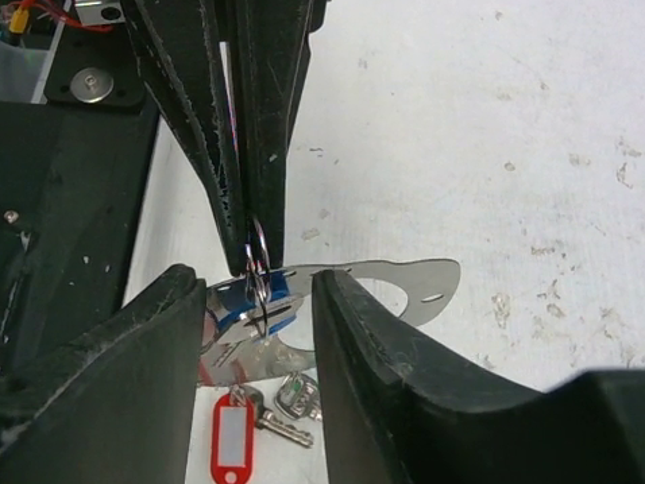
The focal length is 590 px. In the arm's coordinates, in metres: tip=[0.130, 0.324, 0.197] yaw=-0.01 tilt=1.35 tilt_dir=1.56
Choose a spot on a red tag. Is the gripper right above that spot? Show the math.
Red tag: at (231, 457)
Going straight down, the gripper lands at: (259, 407)
Gap right in the picture ≈ -0.015 m
Gap up in the picture ≈ -0.026 m
Picture right, in the arm's axes = (cos(yaw), sin(yaw)) = (cos(-0.01), sin(-0.01)) = (1.000, -0.010)
Picture up, in the arm's axes = (-sin(yaw), cos(yaw)) = (0.010, 1.000)
Move = gap right · picture right + gap up · picture up = -0.015 · (1.000, -0.010) + (-0.026) · (0.010, 1.000) = (-0.015, -0.026) m
New position = tip + move = (0.130, 0.324) + (-0.015, -0.026) = (0.115, 0.298) m
Distance to move = √((-0.015)² + (-0.026)²) = 0.030 m
Lined up (within 0.02 m)? 0.030 ≥ 0.02, so no
